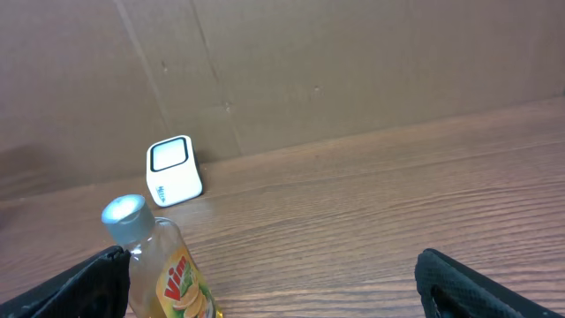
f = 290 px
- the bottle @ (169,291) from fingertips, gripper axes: 8.6 centimeters left, 11.5 centimeters down, 8.5 centimeters forward
